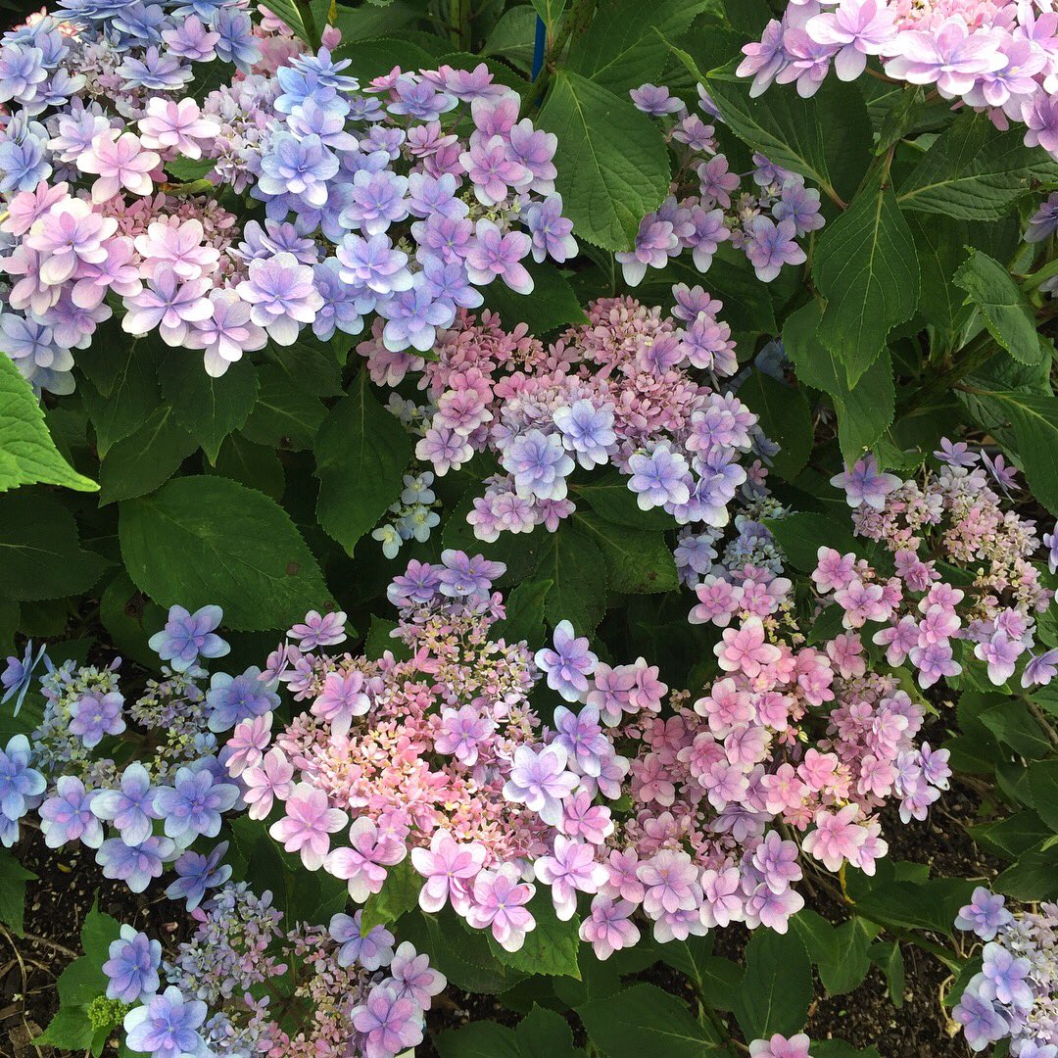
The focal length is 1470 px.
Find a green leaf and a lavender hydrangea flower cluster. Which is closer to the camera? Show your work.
Green leaf: at (865, 276), depth ≈ 77.9 cm
Lavender hydrangea flower cluster: at (718, 201), depth ≈ 87.6 cm
Comparison: 77.9 < 87.6
Closer: green leaf
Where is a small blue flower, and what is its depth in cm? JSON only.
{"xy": [194, 805], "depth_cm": 76.8}
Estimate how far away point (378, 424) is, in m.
0.88
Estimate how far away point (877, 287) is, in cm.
77.7
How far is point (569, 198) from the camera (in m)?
0.82
